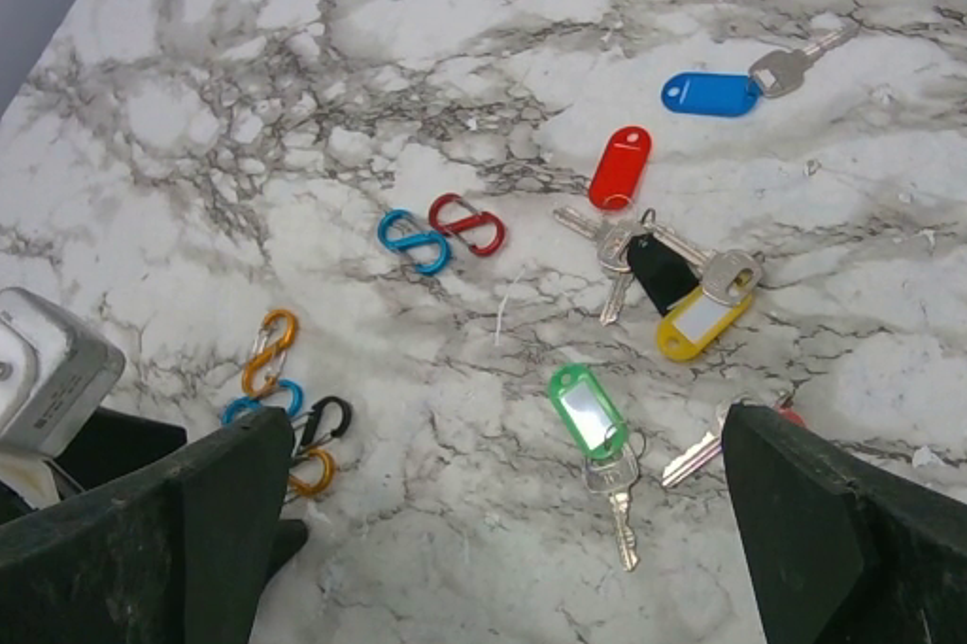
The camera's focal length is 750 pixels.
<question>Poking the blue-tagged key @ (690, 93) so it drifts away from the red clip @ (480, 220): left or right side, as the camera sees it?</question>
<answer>left</answer>
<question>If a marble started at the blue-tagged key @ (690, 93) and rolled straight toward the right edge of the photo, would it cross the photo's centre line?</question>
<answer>no</answer>
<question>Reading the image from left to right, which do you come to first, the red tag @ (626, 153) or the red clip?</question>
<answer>the red clip</answer>
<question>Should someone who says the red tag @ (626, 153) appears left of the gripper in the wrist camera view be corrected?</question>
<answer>yes</answer>
